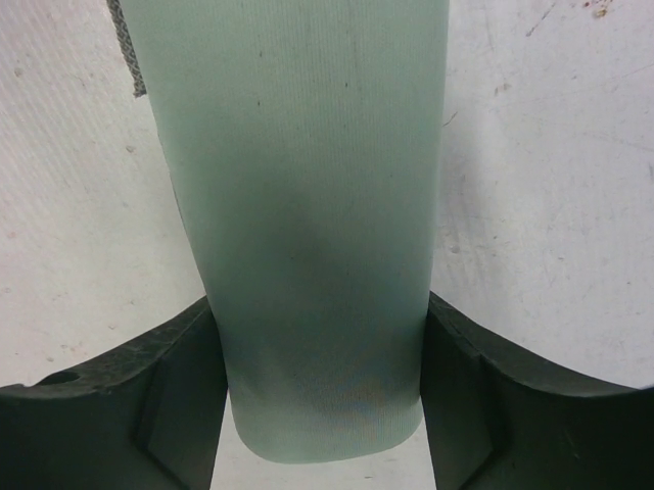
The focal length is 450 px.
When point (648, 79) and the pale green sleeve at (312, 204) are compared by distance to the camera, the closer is the pale green sleeve at (312, 204).
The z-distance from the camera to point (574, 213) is 152 millimetres.
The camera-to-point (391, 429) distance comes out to 132 millimetres.
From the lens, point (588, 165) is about 144 millimetres away.
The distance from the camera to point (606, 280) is 163 millimetres.
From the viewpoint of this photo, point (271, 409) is 125 millimetres away.
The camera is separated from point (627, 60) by 130 millimetres.
